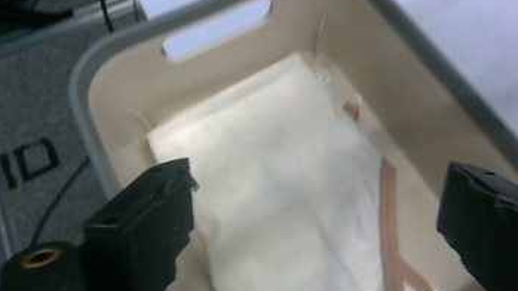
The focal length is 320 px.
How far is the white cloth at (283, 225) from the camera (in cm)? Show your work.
Real size ≈ 12.7 cm
Opposite edges: (210, 259), (377, 183)
Size in pixels = √((377 − 210)² + (259 − 183)²) = 183 px
Distance = focal length × real size ÷ size in pixels = 320 × 12.7 ÷ 183 = 22.2 cm
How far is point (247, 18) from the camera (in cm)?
30.4
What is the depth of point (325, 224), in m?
0.223
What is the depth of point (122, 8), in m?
1.090
